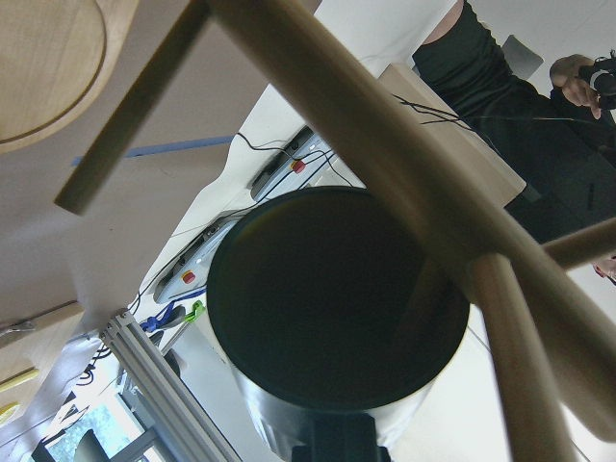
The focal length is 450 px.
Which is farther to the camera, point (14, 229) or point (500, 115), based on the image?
point (500, 115)

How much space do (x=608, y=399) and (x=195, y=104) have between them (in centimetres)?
37.8

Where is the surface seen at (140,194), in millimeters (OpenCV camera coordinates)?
(-173, -40, 461)

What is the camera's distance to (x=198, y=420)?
26.18 inches

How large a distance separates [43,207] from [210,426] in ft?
1.44

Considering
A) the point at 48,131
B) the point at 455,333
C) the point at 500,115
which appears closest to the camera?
the point at 455,333

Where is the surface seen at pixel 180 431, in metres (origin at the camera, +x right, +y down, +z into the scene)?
(-0.190, 0.294, 0.665)

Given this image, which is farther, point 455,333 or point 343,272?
point 343,272

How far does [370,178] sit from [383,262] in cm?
5.0

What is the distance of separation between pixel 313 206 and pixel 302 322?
58mm

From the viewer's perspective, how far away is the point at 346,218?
16.2cm

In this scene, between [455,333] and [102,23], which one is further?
[102,23]

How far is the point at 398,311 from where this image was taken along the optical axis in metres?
0.18

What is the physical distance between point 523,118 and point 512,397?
4.512 feet

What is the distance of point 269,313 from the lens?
178 millimetres

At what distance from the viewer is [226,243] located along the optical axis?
0.466ft

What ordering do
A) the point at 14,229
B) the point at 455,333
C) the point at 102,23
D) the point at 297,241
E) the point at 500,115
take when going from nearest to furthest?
the point at 455,333, the point at 297,241, the point at 102,23, the point at 14,229, the point at 500,115

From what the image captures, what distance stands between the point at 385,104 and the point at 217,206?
33.65 inches

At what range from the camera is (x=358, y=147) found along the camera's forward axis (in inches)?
4.90

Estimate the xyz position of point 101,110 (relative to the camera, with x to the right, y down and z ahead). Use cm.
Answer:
(-15.1, -9.0, 32.6)

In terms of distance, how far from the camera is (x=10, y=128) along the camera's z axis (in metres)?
0.27

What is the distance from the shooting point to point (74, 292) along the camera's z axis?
53.9cm

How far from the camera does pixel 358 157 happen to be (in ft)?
0.41
